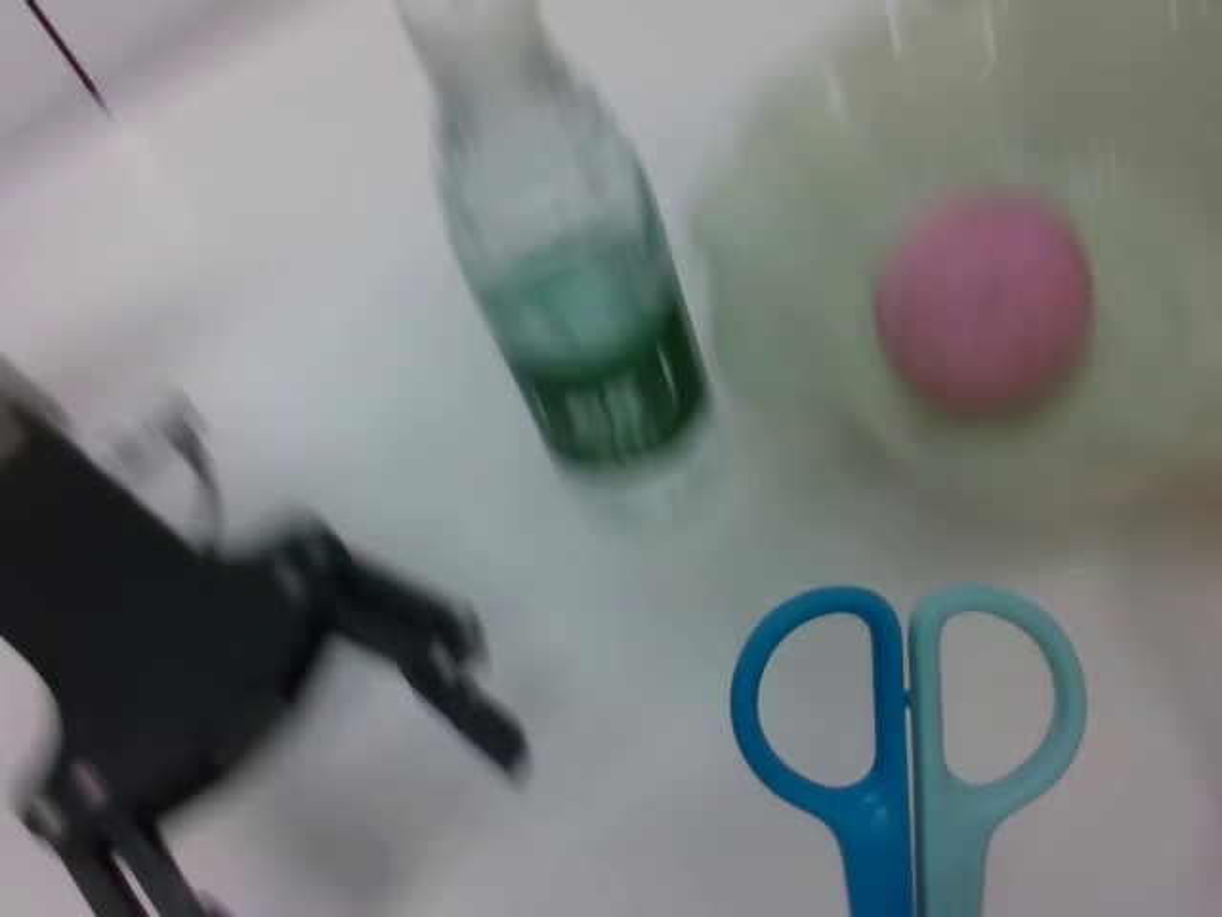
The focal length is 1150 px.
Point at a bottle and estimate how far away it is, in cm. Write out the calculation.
Position in the image: (583, 325)
Endpoints: (455, 250), (651, 190)
Size in the image = sqrt((651 - 455)^2 + (250 - 190)^2) = 205 px
True size: about 5.6 cm
Depth = focal length * true size / size in the image = 1150 * 5.6 / 205 = 31.4 cm
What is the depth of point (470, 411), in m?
0.43
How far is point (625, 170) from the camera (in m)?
0.30
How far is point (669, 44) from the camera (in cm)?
52.3
